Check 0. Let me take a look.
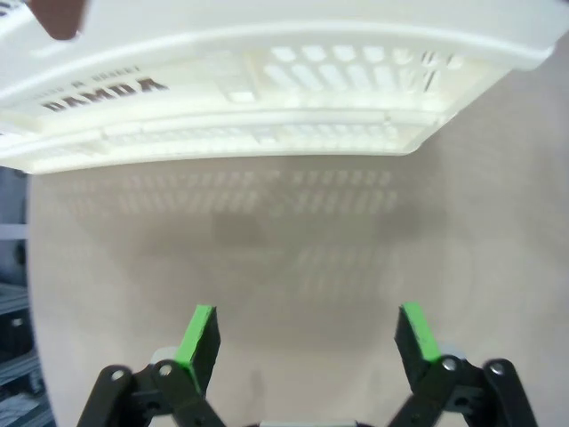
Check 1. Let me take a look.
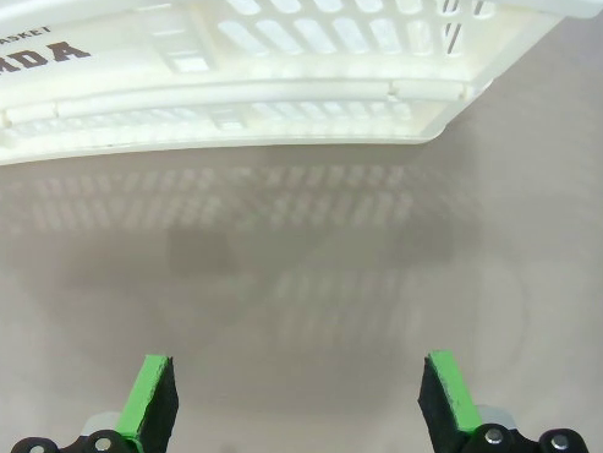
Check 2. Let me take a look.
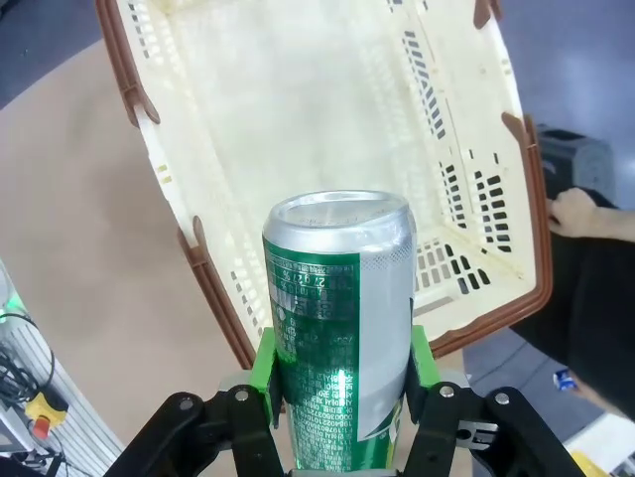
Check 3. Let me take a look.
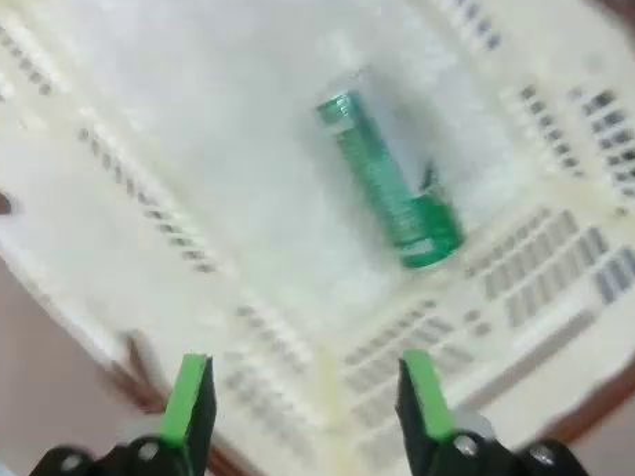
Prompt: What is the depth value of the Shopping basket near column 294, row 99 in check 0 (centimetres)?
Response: 14.5cm.

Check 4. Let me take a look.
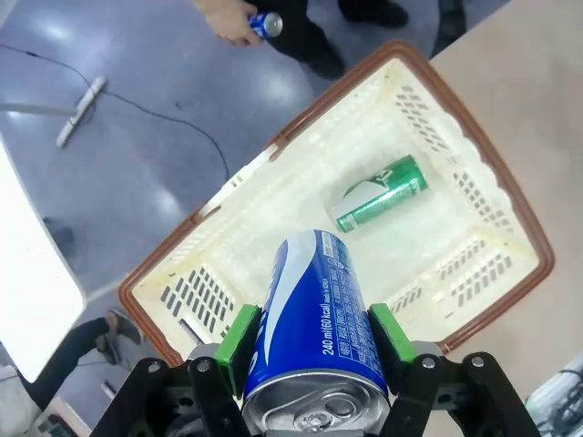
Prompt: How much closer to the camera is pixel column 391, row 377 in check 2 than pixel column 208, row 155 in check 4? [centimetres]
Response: 129.6cm.

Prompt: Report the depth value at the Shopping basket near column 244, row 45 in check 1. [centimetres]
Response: 13.2cm.

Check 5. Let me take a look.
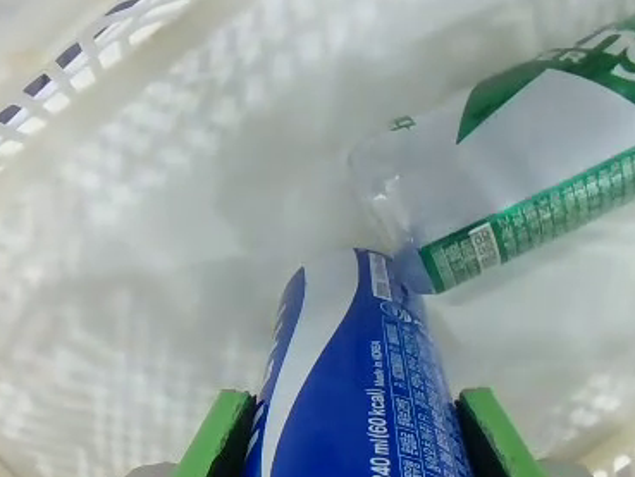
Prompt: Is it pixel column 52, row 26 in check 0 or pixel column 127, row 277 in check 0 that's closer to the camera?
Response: Pixel column 52, row 26 in check 0.

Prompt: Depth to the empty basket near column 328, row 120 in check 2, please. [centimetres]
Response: 39.2cm.

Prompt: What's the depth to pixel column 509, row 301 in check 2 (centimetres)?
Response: 26.2cm.

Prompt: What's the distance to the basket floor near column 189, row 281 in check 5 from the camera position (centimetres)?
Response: 22.2cm.

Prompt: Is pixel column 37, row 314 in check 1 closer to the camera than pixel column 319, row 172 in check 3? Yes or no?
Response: Yes.

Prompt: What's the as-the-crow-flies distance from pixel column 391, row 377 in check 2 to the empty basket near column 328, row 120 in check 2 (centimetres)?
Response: 33.5cm.

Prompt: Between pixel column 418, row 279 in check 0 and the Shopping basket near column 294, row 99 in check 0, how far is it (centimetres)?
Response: 17.0cm.

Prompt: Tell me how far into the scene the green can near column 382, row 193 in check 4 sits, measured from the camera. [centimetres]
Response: 40.4cm.

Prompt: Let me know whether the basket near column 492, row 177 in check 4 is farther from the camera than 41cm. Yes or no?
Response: No.

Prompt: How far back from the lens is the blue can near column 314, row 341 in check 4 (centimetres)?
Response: 10.1cm.

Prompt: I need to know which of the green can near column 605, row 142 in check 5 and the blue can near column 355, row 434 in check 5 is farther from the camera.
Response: The green can.

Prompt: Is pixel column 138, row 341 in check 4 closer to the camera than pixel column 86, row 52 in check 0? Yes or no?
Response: No.

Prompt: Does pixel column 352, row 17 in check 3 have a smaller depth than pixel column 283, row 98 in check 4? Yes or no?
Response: Yes.

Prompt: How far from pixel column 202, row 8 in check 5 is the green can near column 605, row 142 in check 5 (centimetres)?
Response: 13.0cm.

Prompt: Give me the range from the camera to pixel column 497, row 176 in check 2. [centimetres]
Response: 27.4cm.

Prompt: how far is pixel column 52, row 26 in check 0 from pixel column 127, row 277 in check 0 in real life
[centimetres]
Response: 23.3cm.

